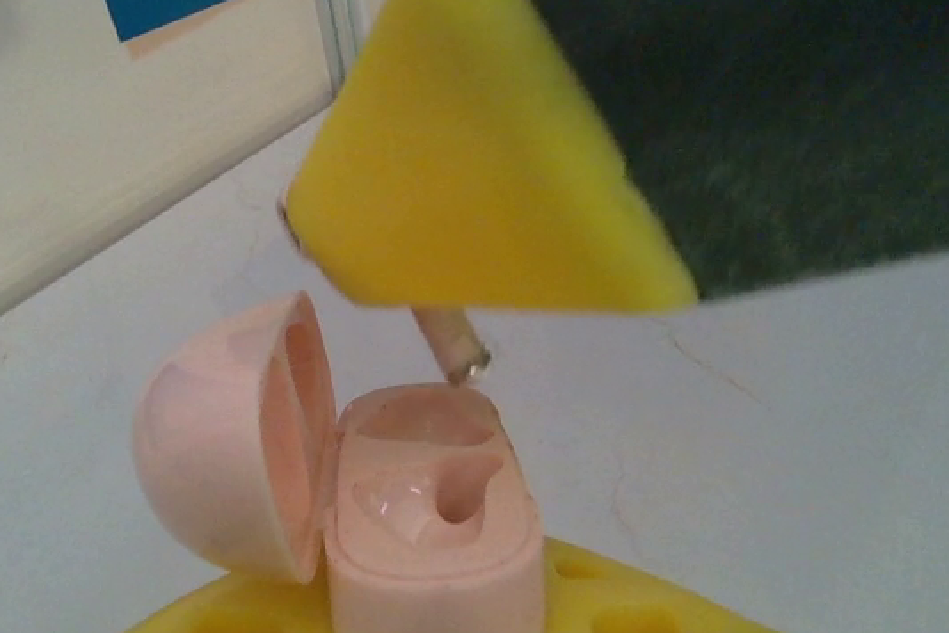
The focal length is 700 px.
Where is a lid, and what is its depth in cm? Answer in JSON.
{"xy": [235, 420], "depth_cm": 5.7}
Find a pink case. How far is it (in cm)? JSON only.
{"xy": [407, 491], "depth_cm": 6.9}
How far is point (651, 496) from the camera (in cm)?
31.4
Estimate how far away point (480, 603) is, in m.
0.06
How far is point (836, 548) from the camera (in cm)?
28.4
